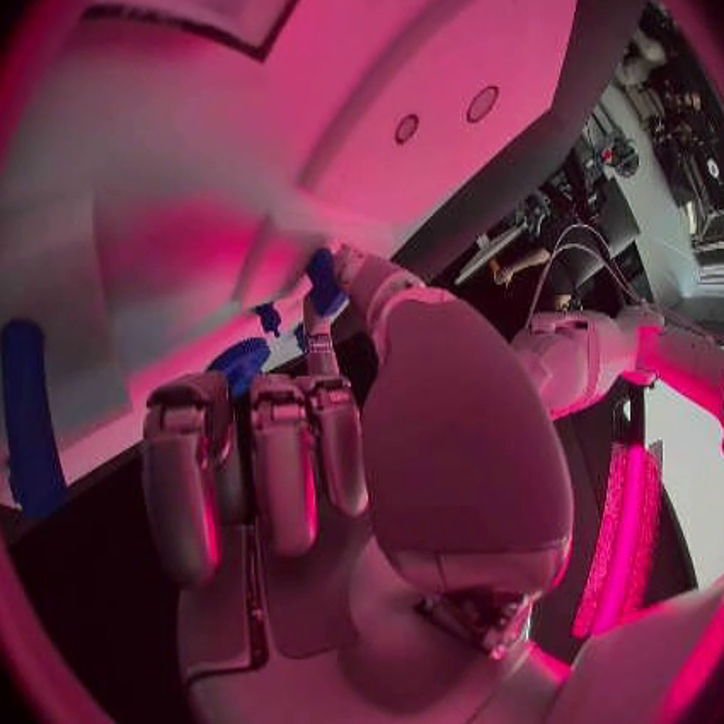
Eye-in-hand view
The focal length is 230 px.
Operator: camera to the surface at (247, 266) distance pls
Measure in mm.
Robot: 100 mm
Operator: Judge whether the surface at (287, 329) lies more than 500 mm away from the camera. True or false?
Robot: False
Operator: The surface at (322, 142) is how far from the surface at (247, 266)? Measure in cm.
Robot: 5.8 cm
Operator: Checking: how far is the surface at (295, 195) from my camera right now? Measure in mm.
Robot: 84 mm
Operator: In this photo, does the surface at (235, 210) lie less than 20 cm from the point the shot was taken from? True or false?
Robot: True
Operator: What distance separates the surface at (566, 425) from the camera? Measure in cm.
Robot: 170.8 cm
